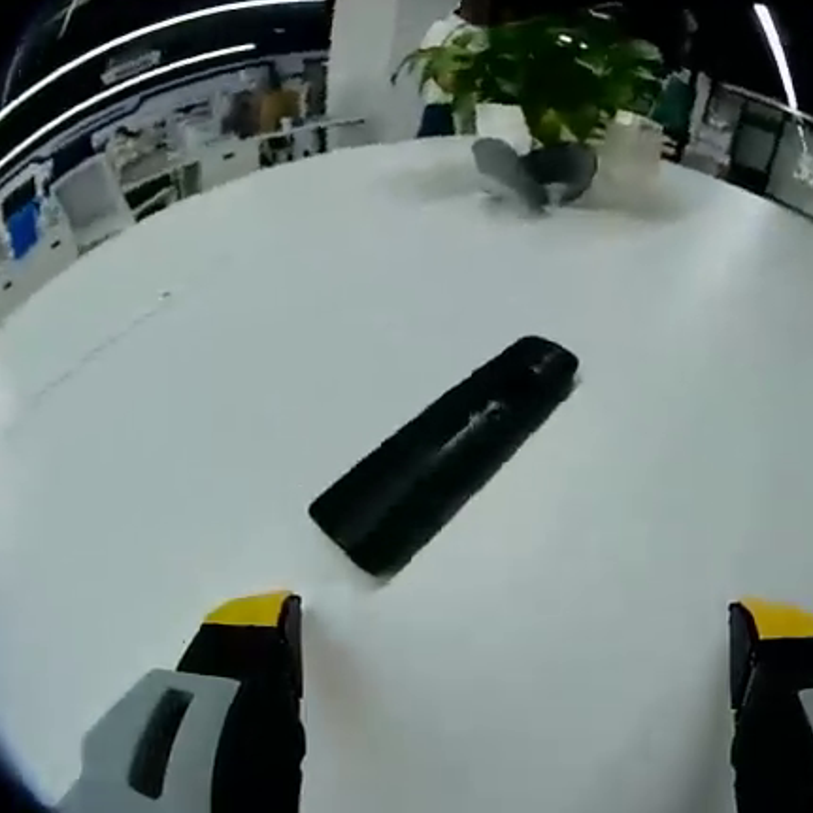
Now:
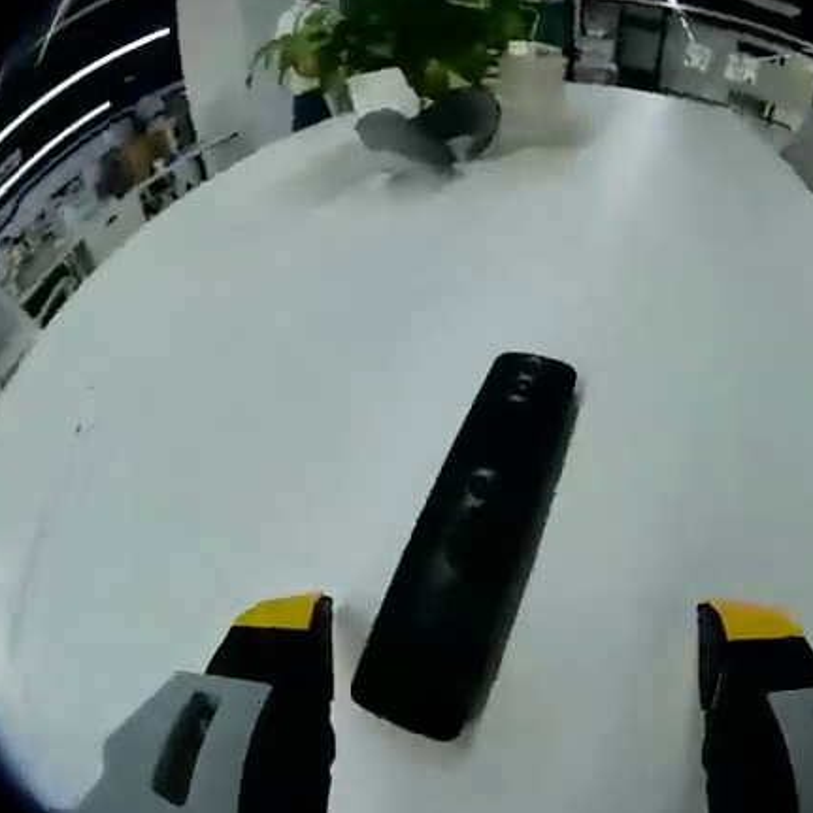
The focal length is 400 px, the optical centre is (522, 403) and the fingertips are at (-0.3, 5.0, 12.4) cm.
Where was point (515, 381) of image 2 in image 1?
[540, 359]
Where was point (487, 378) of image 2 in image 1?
[509, 349]
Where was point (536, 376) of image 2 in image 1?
[550, 358]
